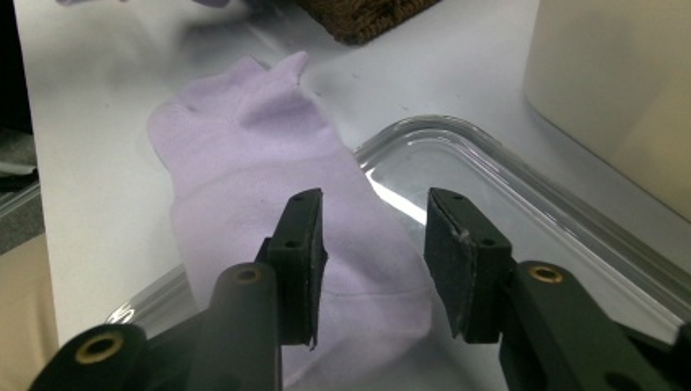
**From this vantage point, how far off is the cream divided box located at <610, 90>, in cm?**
about 11.2 cm

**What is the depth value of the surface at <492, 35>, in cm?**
about 18.2 cm

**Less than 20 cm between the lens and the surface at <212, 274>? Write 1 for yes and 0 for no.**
1

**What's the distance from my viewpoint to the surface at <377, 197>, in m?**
about 0.136 m

